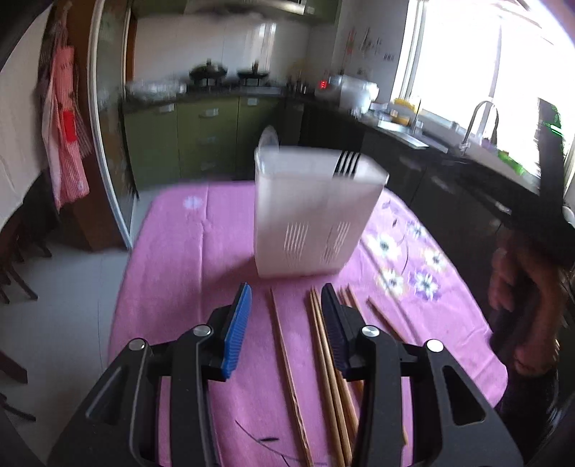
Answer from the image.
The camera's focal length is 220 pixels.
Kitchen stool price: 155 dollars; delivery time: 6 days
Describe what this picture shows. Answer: A gripper reaches over a table where several thin sticks lie in front of a white utensil holder, with a kitchen behind.
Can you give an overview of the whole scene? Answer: A table with a pink flowered cloth stands in a kitchen, with a white slotted holder and several thin wooden-looking sticks on it. Behind it are dark green cabinets and a counter with a stove and pots, and bright windows are on the right. Black gripper fingers show at the bottom, and a blurry hand holding a dark object is at the right edge.
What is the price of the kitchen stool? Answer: 155 dollars
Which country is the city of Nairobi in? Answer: Nairobi is in Kenya.
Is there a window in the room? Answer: Yes, on the right side.
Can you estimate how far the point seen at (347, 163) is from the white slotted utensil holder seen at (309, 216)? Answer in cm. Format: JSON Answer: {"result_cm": 9.0}
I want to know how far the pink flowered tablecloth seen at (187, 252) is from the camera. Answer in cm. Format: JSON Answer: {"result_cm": 31.5}
